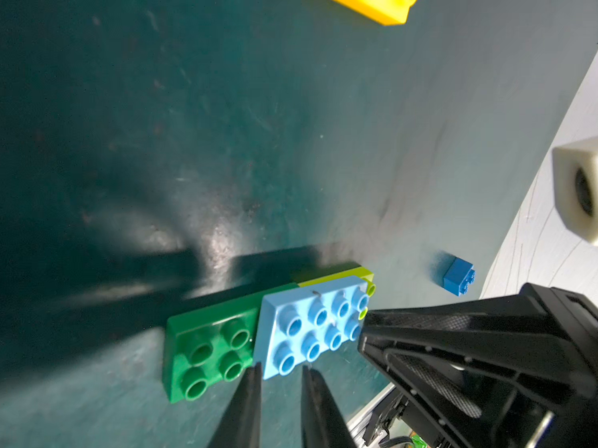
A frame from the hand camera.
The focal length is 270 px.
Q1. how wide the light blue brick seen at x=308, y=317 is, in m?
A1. roughly 0.034 metres

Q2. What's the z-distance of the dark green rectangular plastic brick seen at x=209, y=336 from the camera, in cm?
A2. Depth: 10.1 centimetres.

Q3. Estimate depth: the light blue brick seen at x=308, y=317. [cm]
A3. The camera is 12.1 centimetres from the light blue brick seen at x=308, y=317.

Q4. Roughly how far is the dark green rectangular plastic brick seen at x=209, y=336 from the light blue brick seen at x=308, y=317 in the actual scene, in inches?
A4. Somewhere around 1.7 inches.

